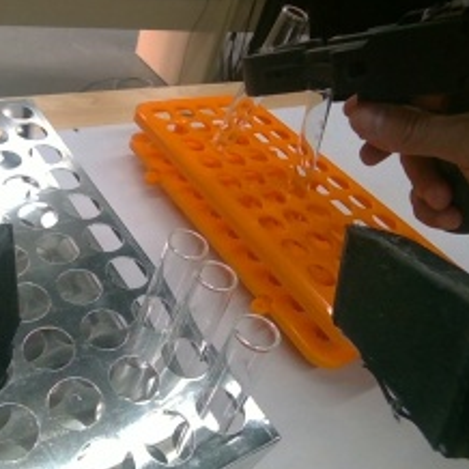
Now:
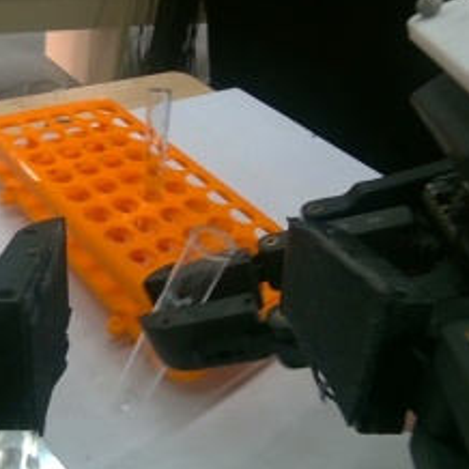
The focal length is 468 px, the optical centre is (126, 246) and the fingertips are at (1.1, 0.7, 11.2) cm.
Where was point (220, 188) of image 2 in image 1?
[361, 193]
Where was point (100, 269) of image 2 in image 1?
[246, 253]
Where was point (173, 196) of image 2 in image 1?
[317, 195]
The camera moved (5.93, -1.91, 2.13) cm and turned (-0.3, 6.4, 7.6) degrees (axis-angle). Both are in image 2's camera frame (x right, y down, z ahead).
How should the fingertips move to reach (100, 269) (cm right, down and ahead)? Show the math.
Same point in image 1: (246, 253)
Lens distortion: small
Without the rotation = (246, 253) rotated by (0.3, -6.4, -7.6) degrees = (191, 238)
Disparity in x = 191 - 100 = 91 px
Pixels from centre = 191 - 126 = 65 px
Depth = (focal length * move right - pixels from centre * move ahead) / disparity = (468 * 5.93 - 65 * 2.13) / 91 = (2775.24 - 138.45) / 91 = 2636.79 / 91 = 29.0 cm
Right of the camera = (x - centre x) * depth / focal length = (100 - 126) * 29.0 / 468 = -1.6 cm
Down from the camera = (y - centre y) * depth / focal length = (269 - 246) * 29.0 / 468 = 1.4 cm
Offset = (right, down, depth) - fingertips = (-1.6, 1.4, 29.0) - (1.1, 0.7, 11.2) = (-2.7, 0.7, 17.8) cm
Between the fingers? no
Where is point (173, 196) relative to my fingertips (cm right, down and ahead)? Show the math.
Same point in image 1: (317, 195)
Lens distortion: small
Without the rotation = (317, 195) rotated by (0.3, -6.4, -7.6) degrees = (251, 174)
Disparity in x = 251 - 173 = 78 px
Pixels from centre = 251 - 126 = 125 px
Depth = (focal length * move right - pixels from centre * move ahead) / disparity = (468 * 5.93 - 125 * 2.13) / 78 = (2775.24 - 266.25) / 78 = 2508.99 / 78 = 32.2 cm
Right of the camera = (x - centre x) * depth / focal length = (173 - 126) * 32.2 / 468 = 3.2 cm
Down from the camera = (y - centre y) * depth / focal length = (196 - 246) * 32.2 / 468 = -3.4 cm
Offset = (right, down, depth) - fingertips = (3.2, -3.4, 32.2) - (1.1, 0.7, 11.2) = (2.1, -4.1, 21.0) cm
Between the fingers? no
